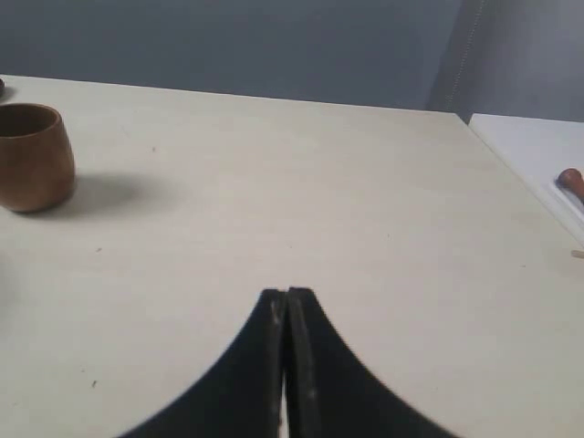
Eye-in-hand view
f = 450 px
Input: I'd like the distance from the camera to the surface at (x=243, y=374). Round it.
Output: 0.08 metres.
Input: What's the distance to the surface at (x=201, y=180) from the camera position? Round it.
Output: 0.47 metres.
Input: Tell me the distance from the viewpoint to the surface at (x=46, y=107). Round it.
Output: 0.39 metres.
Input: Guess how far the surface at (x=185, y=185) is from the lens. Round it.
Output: 0.46 metres.
